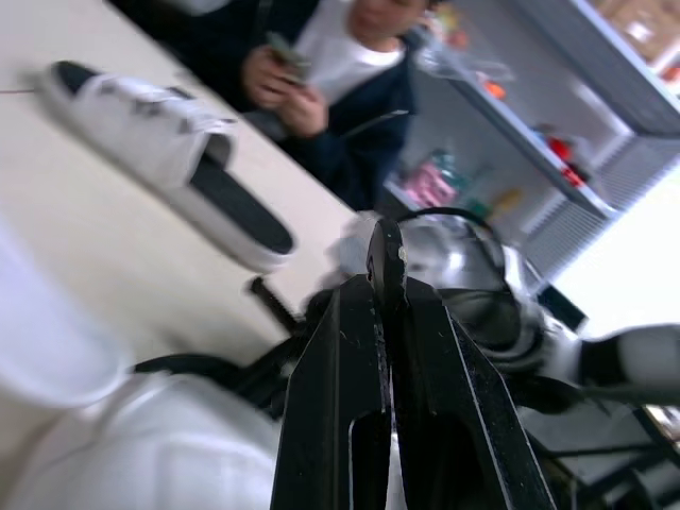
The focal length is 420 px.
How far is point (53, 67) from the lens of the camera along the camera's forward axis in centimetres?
36.1

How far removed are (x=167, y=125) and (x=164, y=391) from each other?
0.265 metres

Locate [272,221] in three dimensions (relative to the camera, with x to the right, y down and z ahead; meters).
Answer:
(-0.070, -0.035, 0.427)

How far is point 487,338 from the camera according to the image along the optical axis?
1.047 feet

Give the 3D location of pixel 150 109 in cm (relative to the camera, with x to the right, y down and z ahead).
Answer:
(-16.1, -12.3, 35.0)

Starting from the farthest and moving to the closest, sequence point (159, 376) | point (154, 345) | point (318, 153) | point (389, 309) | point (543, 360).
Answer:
point (318, 153) > point (543, 360) > point (154, 345) > point (159, 376) > point (389, 309)

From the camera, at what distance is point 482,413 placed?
0.060 m

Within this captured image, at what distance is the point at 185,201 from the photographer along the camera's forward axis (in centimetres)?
37.0

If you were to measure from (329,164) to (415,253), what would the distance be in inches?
24.75

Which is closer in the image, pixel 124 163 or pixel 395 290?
pixel 395 290

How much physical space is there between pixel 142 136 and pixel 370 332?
352mm

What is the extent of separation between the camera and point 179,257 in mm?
331

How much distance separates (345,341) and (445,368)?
16 mm

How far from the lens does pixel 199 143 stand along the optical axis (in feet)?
1.194

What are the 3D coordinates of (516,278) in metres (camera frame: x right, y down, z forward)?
(0.124, 0.016, 0.294)

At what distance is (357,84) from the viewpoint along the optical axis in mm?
926

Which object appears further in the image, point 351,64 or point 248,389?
point 351,64

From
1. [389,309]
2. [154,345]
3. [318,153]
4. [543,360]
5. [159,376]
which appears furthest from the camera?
[318,153]

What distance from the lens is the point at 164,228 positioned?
0.344 m

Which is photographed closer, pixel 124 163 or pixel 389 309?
pixel 389 309

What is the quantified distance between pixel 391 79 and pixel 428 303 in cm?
95.4

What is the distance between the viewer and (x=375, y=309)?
0.077m

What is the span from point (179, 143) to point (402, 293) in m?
0.331
